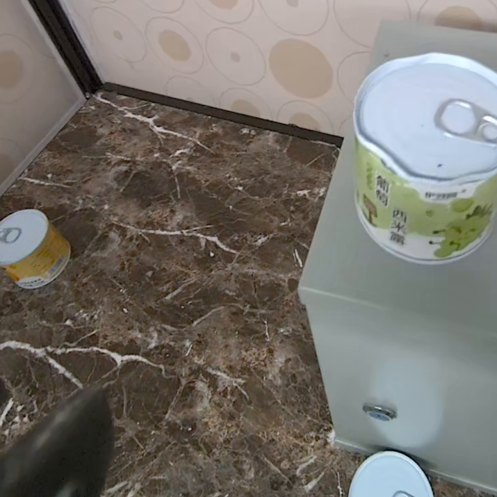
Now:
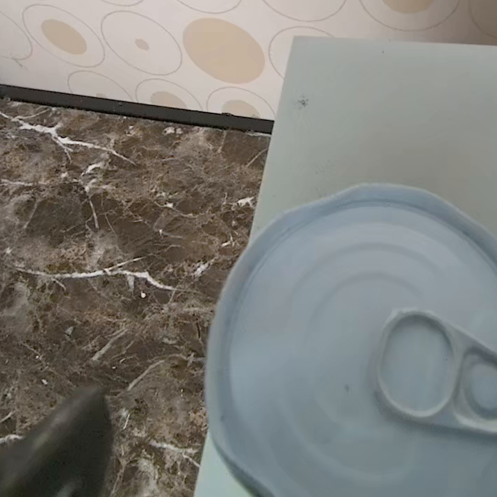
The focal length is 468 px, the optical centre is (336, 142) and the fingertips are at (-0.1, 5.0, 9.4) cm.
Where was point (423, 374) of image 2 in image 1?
[460, 120]
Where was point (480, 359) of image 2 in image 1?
[490, 119]
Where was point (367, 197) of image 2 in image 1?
[435, 52]
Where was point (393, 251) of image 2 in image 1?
[447, 76]
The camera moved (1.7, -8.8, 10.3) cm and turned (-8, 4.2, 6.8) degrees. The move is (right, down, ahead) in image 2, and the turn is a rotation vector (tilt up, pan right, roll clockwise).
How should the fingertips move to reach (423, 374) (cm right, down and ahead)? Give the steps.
In image 1: (460, 120)
Lens distortion: small
With the camera's turn undone = (460, 120) rotated by (8, -4.2, -6.8) degrees = (419, 42)
Disparity in y = 42 - 374 = -332 px
Pixels from centre = 42 - 142 = -100 px
Depth = (focal length * move down - pixels from centre * move ahead) / disparity = (468 * (-8.8) - (-100) * 10.3) / (-332) = (-4118.4 - (-1030)) / (-332) = -3088.4 / (-332) = 9.3 cm
Right of the camera: about 1.7 cm
Down from the camera: about 4.3 cm
From the fingertips = (right, down, depth) - fingertips = (1.7, 4.3, 9.3) - (-0.1, 5.0, 9.4) = (1.8, -0.7, -0.1) cm
Would closing now pinch that exact spot? yes
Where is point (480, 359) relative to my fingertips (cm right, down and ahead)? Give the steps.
In image 1: (490, 119)
Lens distortion: small
With the camera's turn undone = (490, 119) rotated by (8, -4.2, -6.8) degrees = (448, 38)
Disparity in y = 38 - 359 = -321 px
Pixels from centre = 38 - 142 = -104 px
Depth = (focal length * move down - pixels from centre * move ahead) / disparity = (468 * (-8.8) - (-104) * 10.3) / (-321) = (-4118.4 - (-1071.2)) / (-321) = -3047.2 / (-321) = 9.5 cm
Right of the camera: about 2.9 cm
Down from the camera: about 4.1 cm
From the fingertips = (right, down, depth) - fingertips = (2.9, 4.1, 9.5) - (-0.1, 5.0, 9.4) = (3.0, -0.9, 0.1) cm
Would closing now pinch that exact spot? maybe
